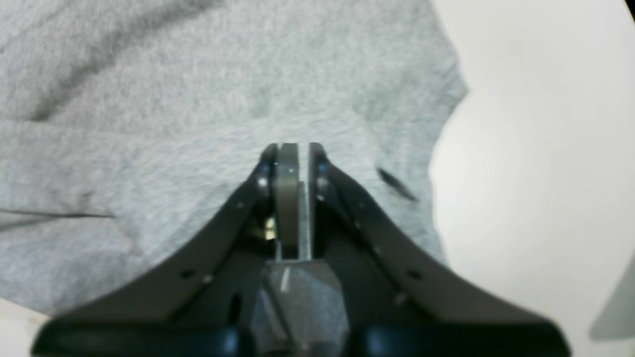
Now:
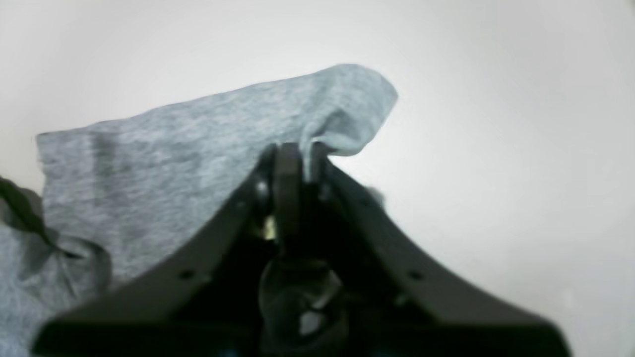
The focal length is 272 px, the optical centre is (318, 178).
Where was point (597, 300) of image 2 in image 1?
[449, 130]
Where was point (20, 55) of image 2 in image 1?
[65, 53]
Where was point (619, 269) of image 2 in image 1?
[455, 111]
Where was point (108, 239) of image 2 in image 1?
[140, 147]
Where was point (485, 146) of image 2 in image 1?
[364, 59]
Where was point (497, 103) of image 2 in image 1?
[364, 37]
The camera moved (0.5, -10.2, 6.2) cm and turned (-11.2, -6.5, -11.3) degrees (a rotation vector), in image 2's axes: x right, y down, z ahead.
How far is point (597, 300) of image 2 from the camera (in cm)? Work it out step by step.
Match in image 1: (449, 130)
Lens distortion: small
Without the rotation = (449, 130) rotated by (11.2, 6.5, 11.3) degrees = (510, 101)
Shift in y = 101 - 300 = -199 px
Pixels from centre = 101 - 178 = -77 px
Depth = (focal length * move down - pixels from centre * move ahead) / shift = (272 * (-10.2) - (-77) * 6.2) / (-199) = (-2774.4 - (-477.4)) / (-199) = -2297 / (-199) = 11.5 cm
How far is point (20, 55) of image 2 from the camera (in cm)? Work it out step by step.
Match in image 1: (65, 53)
Lens distortion: too large to triangulate
Estimated depth ~ 12.6 cm
